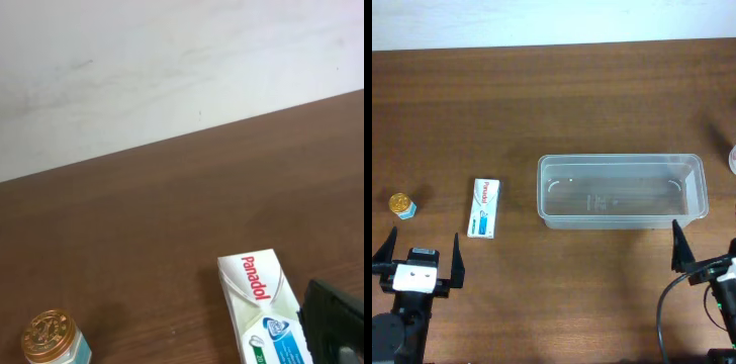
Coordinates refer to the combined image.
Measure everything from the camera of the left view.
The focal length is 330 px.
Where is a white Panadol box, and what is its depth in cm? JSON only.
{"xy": [265, 322], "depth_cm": 23.3}
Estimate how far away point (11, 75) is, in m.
0.561
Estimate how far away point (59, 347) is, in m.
0.230
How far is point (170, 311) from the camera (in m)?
0.295
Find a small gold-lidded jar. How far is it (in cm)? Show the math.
Location: (54, 339)
Edges: (21, 336), (83, 336)
Size in pixels = 83 - 21 = 62 px
Physical size ≈ 4.5 cm
Depth = focal length × physical size / size in pixels = 330 × 4.5 / 62 = 24.0 cm
